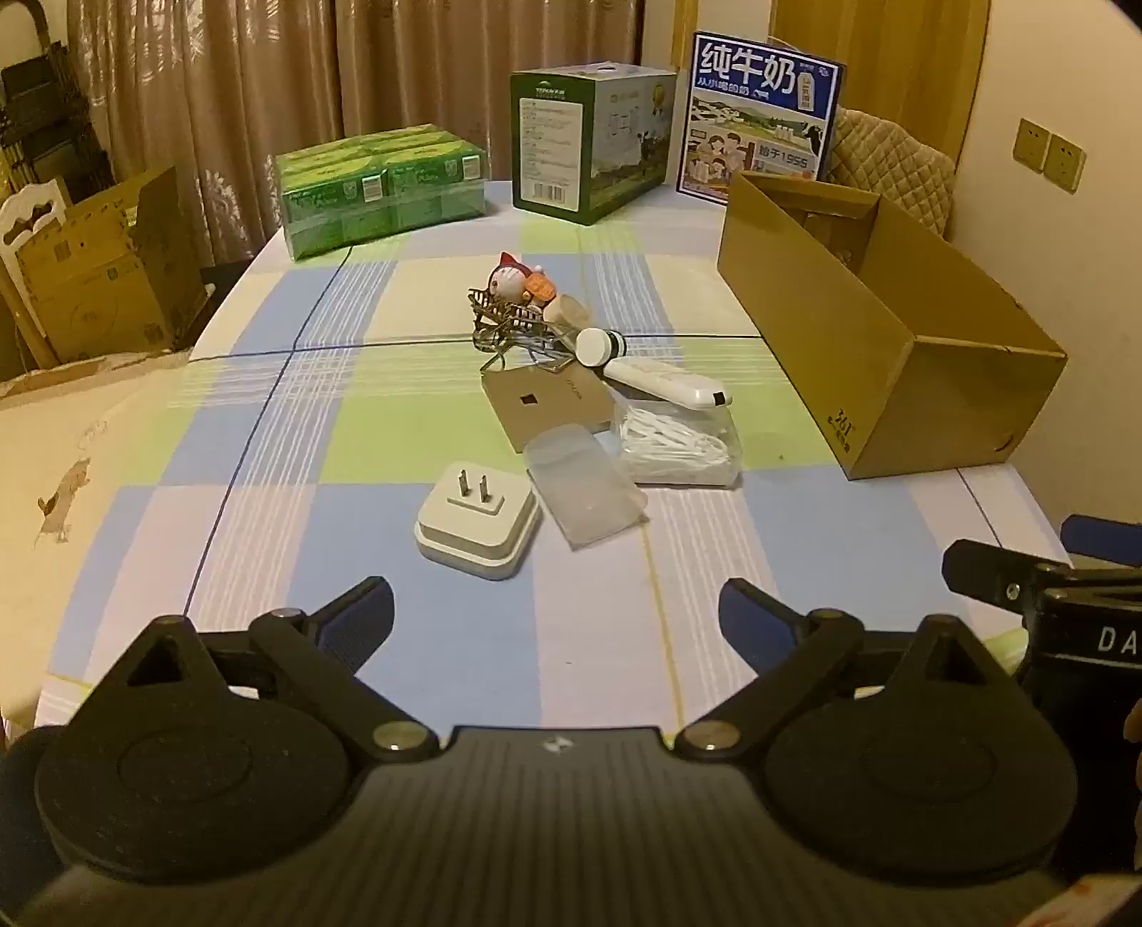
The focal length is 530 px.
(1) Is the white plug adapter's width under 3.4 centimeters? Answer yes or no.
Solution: no
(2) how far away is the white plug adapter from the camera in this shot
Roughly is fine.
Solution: 29 centimeters
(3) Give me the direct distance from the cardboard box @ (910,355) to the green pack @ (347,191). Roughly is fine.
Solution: 60 centimeters
